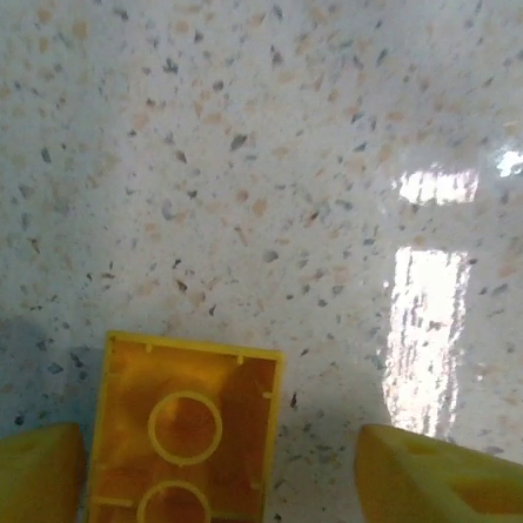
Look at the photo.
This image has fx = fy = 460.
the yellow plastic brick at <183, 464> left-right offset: left 6 millimetres
